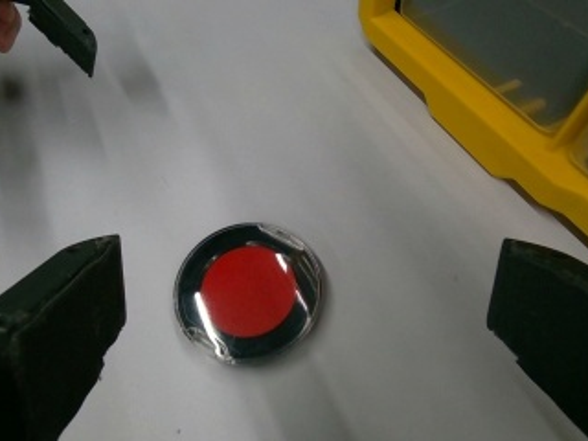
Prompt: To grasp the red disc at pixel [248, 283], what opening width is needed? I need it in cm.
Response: 3.9cm

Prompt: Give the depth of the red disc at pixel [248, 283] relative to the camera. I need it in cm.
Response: 16.6cm

